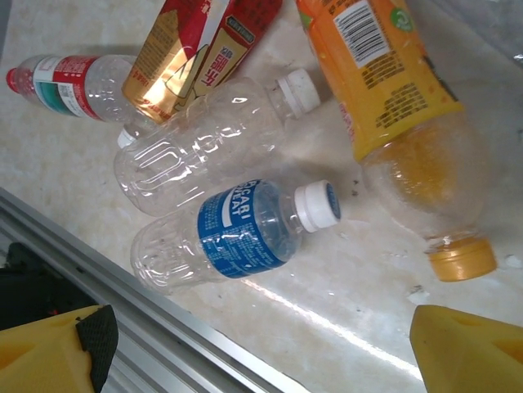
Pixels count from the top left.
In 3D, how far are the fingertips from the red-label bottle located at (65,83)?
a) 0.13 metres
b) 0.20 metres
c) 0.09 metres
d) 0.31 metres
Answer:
d
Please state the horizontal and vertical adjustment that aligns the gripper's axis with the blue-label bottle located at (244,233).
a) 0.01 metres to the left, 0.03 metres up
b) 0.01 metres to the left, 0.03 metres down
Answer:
b
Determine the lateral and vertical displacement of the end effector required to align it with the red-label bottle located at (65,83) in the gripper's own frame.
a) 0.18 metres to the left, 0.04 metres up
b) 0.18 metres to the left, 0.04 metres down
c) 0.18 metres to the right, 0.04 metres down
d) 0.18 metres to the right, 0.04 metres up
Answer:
a
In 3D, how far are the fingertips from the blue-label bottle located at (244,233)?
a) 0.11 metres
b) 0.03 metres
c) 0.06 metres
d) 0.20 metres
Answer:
a
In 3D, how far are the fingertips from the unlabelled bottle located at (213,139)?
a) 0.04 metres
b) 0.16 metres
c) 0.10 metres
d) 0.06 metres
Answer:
b
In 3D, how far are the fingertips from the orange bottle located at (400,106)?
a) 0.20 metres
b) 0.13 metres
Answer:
b
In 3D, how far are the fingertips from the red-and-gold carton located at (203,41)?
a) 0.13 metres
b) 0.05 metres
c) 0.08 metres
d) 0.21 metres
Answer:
d
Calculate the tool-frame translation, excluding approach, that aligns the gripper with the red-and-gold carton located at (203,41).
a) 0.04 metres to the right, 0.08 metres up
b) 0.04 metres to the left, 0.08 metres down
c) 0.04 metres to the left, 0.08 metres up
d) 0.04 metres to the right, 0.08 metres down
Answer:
c
